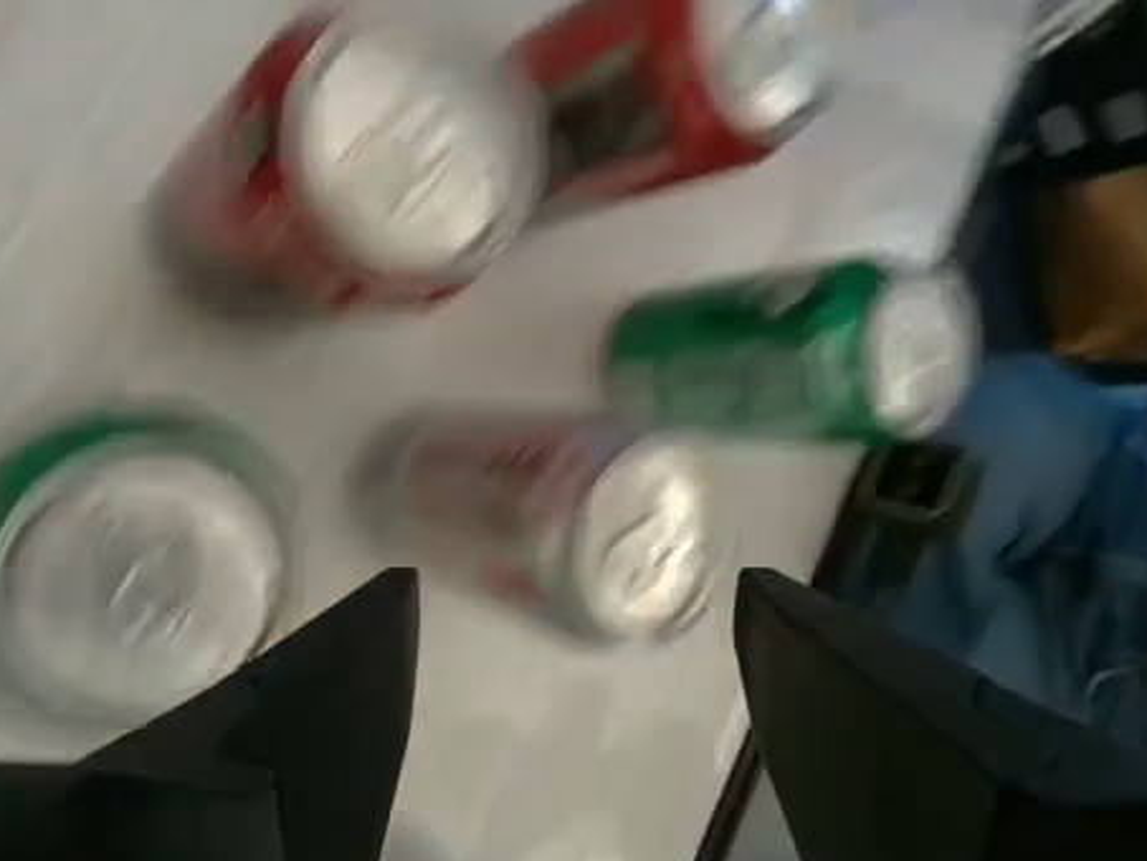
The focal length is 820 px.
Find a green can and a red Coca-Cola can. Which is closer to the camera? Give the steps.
Green can: pixel (821, 353), depth: about 26.2 cm
Red Coca-Cola can: pixel (350, 188), depth: about 15.6 cm
Compare the depths: 15.6 < 26.2
Closer: red Coca-Cola can
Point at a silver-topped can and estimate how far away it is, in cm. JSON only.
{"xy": [548, 505], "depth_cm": 20.7}
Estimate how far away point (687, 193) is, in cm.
37.6
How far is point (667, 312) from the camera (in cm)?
32.9
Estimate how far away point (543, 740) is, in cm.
35.6
